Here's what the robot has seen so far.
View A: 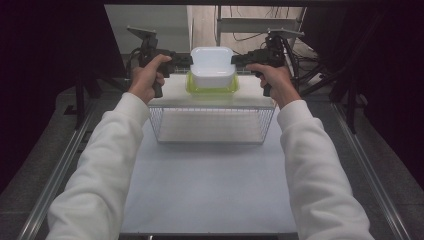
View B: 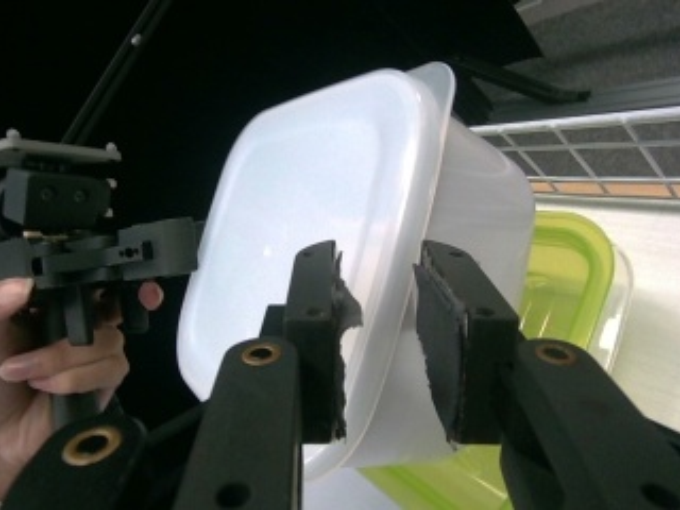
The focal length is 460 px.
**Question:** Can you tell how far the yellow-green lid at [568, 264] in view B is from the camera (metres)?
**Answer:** 0.16

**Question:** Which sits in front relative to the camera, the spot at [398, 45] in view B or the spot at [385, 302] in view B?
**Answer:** spot at [385, 302] in view B

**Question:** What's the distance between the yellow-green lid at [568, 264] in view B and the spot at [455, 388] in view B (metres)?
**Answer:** 0.10

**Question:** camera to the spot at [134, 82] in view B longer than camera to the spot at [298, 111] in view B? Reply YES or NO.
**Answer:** YES

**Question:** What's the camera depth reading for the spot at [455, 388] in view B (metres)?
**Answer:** 0.07

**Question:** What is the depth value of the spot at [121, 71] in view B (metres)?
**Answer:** 1.07

